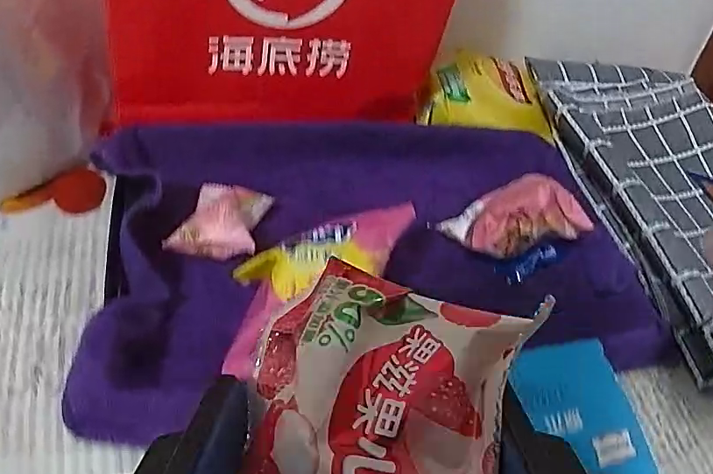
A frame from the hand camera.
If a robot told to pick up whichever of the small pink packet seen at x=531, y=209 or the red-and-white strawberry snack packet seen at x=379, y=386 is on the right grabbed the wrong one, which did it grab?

the red-and-white strawberry snack packet

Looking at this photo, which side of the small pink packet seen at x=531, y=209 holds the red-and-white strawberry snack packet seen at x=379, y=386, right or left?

left

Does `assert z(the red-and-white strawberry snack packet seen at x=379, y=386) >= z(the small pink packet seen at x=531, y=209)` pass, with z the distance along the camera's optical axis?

no

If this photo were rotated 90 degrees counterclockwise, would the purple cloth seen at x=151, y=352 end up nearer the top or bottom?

bottom

